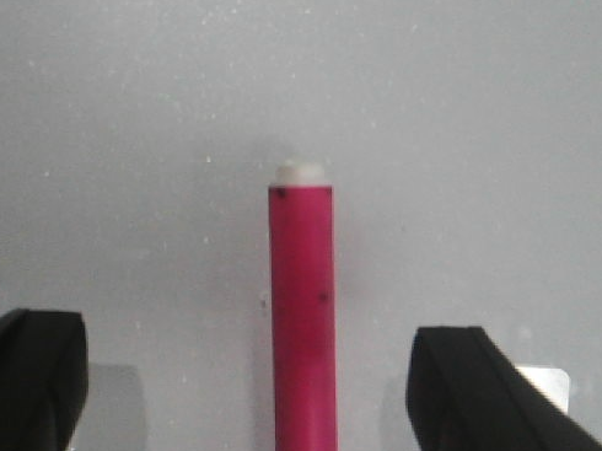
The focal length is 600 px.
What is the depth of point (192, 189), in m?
0.154
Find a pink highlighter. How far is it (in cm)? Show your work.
Pixel: (300, 192)
Edge pixels: (274, 355), (335, 354)
Apparent size = sqrt((335 - 274)^2 + (355 - 354)^2) = 61 px
Physical size ≈ 1.5 cm
Distance from the camera = focal length * physical size / apparent size = 600 * 1.5 / 61 = 14.8 cm
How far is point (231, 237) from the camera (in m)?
0.155
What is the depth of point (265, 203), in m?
0.155
